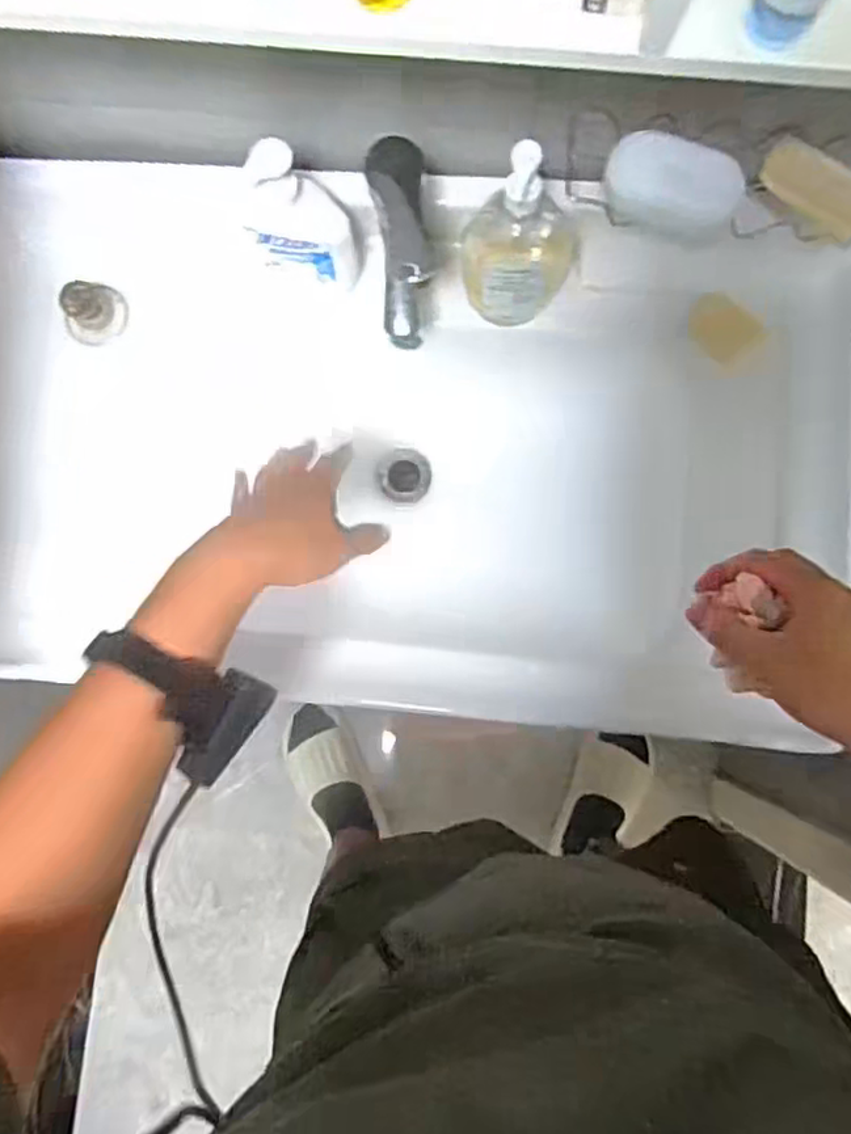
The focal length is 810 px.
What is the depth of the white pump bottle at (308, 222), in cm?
70.0
